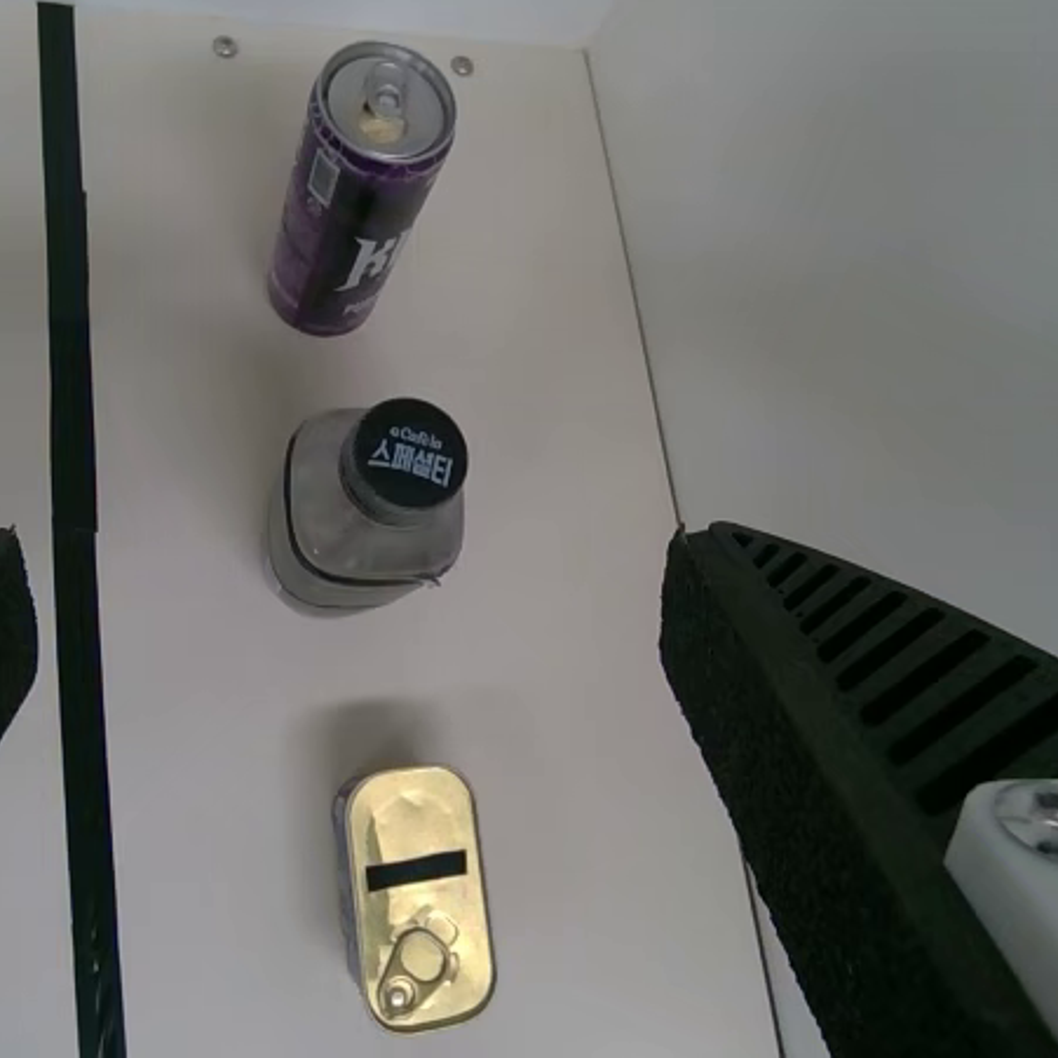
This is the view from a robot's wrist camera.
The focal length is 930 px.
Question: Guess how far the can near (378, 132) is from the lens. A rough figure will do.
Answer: About 35 centimetres.

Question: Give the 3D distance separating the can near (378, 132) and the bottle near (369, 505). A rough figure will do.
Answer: I get 15 centimetres.

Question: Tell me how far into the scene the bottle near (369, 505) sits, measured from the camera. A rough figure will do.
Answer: Looks like 30 centimetres.

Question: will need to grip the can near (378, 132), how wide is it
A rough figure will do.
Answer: Close to 6 centimetres.

